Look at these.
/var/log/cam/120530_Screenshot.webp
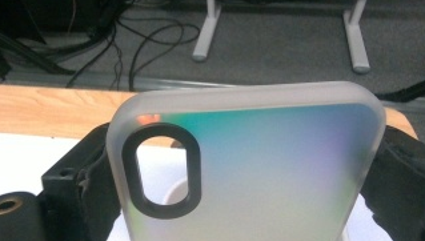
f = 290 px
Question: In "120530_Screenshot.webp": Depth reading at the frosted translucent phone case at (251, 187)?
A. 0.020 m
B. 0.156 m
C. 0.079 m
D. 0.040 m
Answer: C

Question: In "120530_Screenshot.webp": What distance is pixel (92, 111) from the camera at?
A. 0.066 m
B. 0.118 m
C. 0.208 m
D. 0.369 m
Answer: D

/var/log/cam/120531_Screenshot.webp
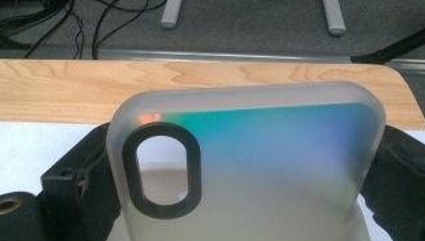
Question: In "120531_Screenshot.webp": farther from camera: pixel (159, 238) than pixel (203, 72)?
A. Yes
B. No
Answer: B

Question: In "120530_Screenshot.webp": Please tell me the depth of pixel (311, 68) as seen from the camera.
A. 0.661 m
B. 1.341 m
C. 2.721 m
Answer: B

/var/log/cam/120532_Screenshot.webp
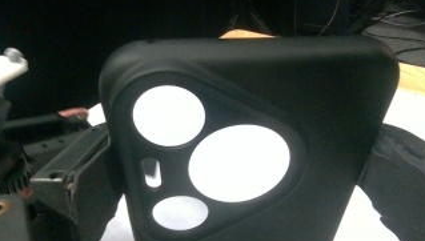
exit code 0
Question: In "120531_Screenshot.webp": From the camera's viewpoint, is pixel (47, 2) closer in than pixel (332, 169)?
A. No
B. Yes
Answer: A

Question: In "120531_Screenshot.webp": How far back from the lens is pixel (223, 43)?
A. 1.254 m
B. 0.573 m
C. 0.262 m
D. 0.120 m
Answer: A

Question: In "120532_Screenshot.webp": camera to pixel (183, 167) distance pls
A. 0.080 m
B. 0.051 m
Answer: A

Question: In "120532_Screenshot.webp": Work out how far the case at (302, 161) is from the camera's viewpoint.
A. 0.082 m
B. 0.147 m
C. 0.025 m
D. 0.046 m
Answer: A

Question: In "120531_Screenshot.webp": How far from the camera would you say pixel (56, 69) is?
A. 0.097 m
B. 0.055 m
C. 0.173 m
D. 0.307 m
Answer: D

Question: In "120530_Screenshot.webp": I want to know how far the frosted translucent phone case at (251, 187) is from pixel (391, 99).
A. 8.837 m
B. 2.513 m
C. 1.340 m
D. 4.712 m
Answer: C

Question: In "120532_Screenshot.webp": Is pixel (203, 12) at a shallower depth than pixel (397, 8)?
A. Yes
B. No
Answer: A

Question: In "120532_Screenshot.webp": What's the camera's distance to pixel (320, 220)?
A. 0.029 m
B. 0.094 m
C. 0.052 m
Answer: B

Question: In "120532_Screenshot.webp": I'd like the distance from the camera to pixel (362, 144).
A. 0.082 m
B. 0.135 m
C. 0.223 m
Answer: A

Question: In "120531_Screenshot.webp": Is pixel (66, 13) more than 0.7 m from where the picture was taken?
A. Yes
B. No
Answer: A

